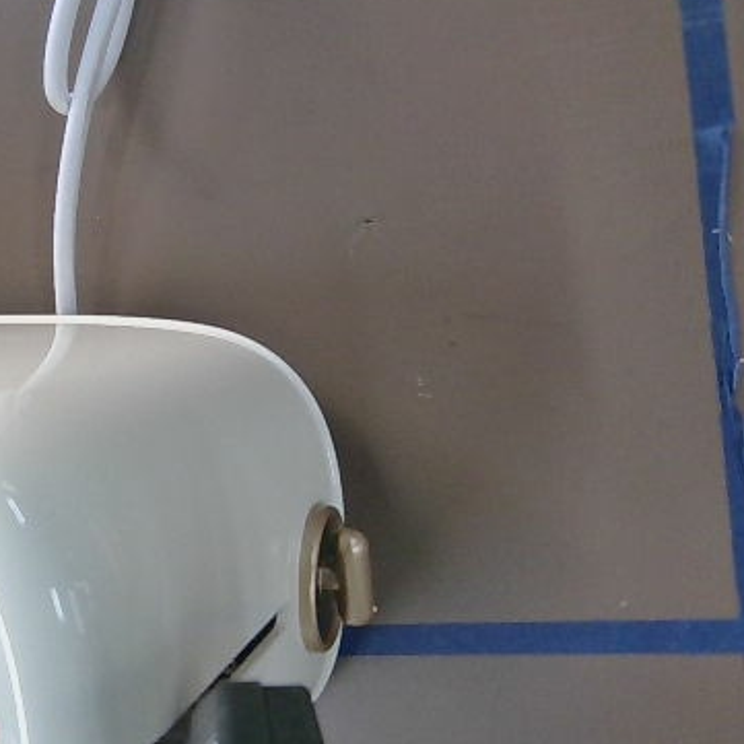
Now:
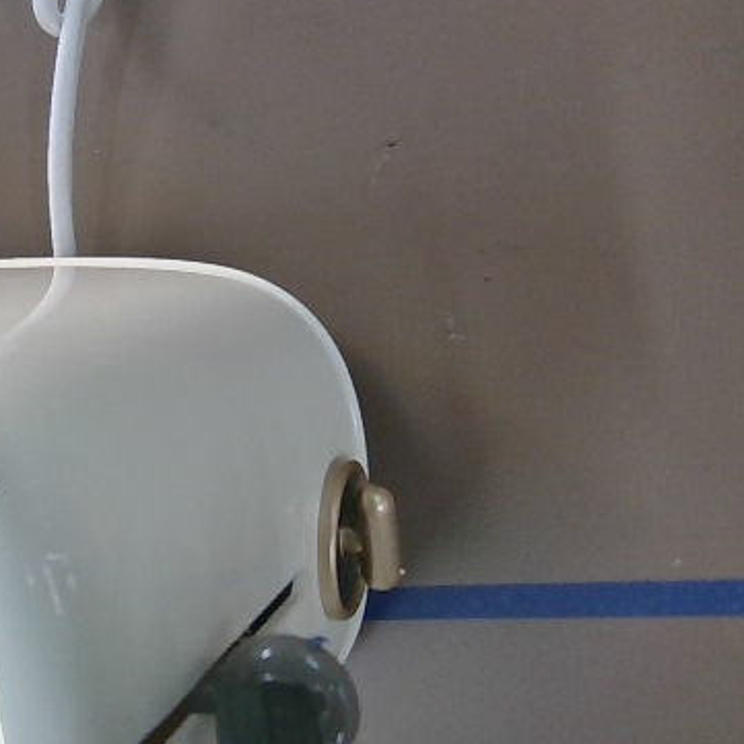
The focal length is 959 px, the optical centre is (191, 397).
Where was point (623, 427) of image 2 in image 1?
[574, 479]
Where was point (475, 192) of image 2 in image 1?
[441, 265]
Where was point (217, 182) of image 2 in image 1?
[208, 249]
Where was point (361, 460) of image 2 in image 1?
[338, 506]
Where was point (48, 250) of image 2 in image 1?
[51, 307]
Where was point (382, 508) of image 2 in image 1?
[357, 550]
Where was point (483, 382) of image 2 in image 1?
[448, 436]
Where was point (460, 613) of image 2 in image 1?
[427, 649]
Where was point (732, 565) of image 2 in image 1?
[672, 606]
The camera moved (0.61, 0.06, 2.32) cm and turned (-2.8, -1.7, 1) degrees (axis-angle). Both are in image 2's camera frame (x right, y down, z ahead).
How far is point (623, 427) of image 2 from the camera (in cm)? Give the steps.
Same point in image 1: (574, 479)
Lens distortion: small
Without the rotation = (574, 479) rotated by (2.8, 1.7, -1) degrees = (607, 426)
Parallax in x = 607 - 623 = -16 px
Pixels from centre = 607 - 191 = 416 px
Depth = (focal length · move right - pixels from centre · move ahead) / parallax = (959 · 0.61 - 416 · 2.32) / (-16) = (584.99 - 965.12) / (-16) = -380.13 / (-16) = 23.8 cm
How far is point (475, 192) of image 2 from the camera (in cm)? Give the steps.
Same point in image 1: (441, 265)
Lens distortion: small
Without the rotation = (441, 265) rotated by (2.8, 1.7, -1) degrees = (471, 211)
Parallax in y = 211 - 192 = 19 px
Pixels from centre = 211 - 397 = -186 px
Depth = (focal length · move down - pixels from centre · move ahead) / parallax = (959 · 0.06 - (-186) · 2.32) / 19 = (57.54 - (-431.52)) / 19 = 489.06 / 19 = 25.7 cm
